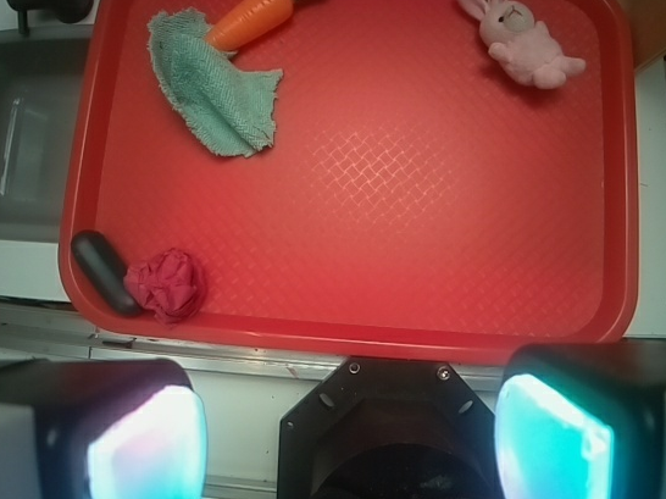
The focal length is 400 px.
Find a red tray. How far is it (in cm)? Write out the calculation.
Location: (358, 301)
Opposite edges: (75, 129), (635, 171)
Span in the image = sqrt((635 - 75)^2 + (171 - 129)^2) = 562 px
Actual span: about 41.0 cm
Distance = focal length * actual span / span in the image = 400 * 41.0 / 562 = 29.2 cm
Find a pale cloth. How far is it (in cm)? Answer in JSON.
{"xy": [211, 89], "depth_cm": 27.6}
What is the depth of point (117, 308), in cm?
26.6
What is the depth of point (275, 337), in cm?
27.2
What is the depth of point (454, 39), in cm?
30.3
